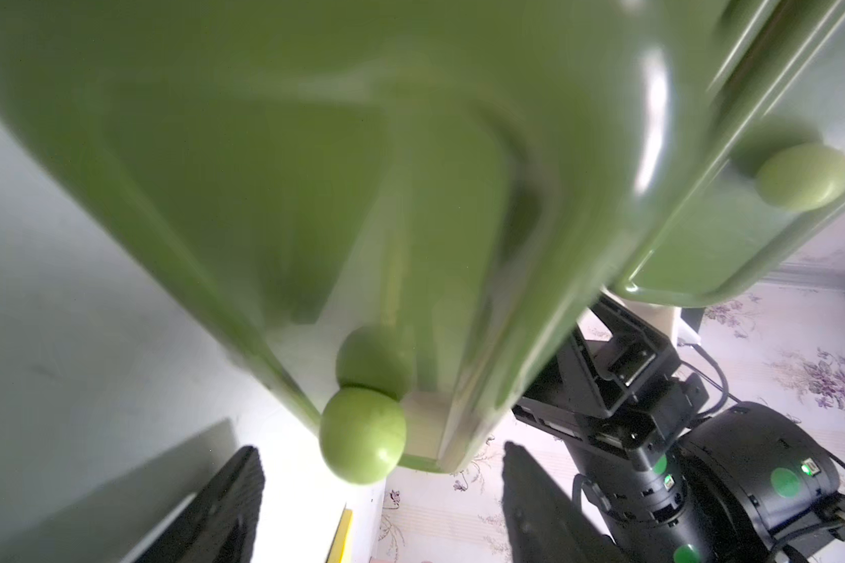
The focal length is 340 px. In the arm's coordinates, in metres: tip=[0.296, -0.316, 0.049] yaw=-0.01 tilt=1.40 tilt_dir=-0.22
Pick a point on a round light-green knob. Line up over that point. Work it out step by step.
Round light-green knob: at (377, 447)
Where the gripper would land: (247, 435)
Error right in the picture ≈ -0.004 m
Error up in the picture ≈ 0.014 m (measured parallel to the ground, though from here the point appears below the landing spot)
Picture right, in the arm's axes = (cos(yaw), sin(yaw)) = (cos(-0.01), sin(-0.01)) = (1.000, -0.010)
Picture up, in the arm's axes = (-sin(yaw), cos(yaw)) = (0.010, 1.000)
Move = error right × picture right + error up × picture up = -0.004 × (1.000, -0.010) + 0.014 × (0.010, 1.000) = (-0.004, 0.014) m
Goal = tip + move = (0.296, -0.316) + (-0.004, 0.014) = (0.292, -0.302) m
Distance to move = √((-0.004)² + 0.014²) = 0.015 m
Already lined up (within 0.02 m)? 0.015 < 0.02, so yes
